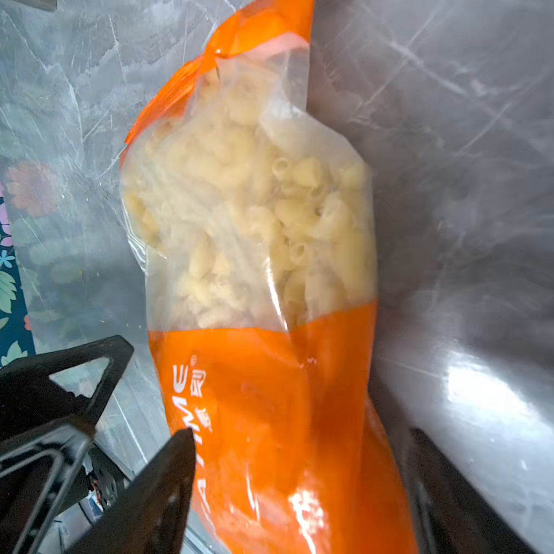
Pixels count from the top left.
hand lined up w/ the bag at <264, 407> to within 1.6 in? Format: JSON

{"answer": true}

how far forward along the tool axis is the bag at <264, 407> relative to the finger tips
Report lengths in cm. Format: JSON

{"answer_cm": 2.3}

